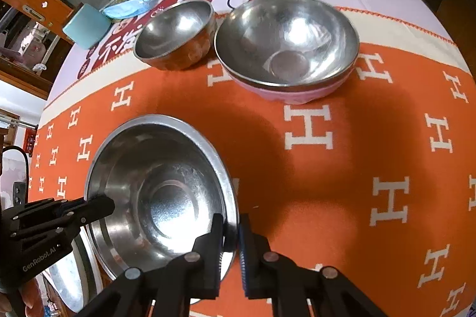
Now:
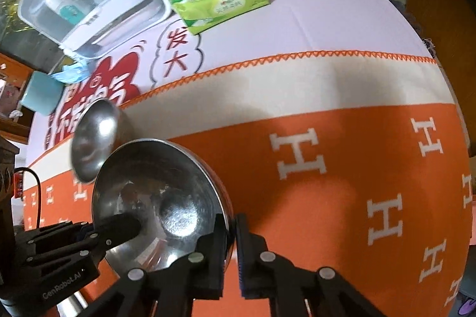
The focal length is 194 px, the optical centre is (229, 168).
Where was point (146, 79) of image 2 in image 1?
[224, 6]
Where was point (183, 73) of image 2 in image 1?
hidden
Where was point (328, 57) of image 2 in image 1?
[379, 18]
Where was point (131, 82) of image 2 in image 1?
hidden
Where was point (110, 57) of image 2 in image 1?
out of view
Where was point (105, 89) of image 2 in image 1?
hidden
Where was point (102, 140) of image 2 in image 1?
[175, 36]
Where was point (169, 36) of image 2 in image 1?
out of view
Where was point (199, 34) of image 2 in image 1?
out of view
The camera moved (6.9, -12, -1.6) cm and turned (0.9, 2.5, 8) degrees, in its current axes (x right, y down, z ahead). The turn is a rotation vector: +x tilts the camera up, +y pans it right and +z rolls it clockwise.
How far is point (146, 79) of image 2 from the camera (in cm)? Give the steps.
In image 1: (224, 6)
Lens distortion: too large to triangulate
Depth by eye: about 25.1 cm
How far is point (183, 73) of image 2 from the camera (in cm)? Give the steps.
In image 1: hidden, so can't triangulate
Depth by eye: about 23.1 cm
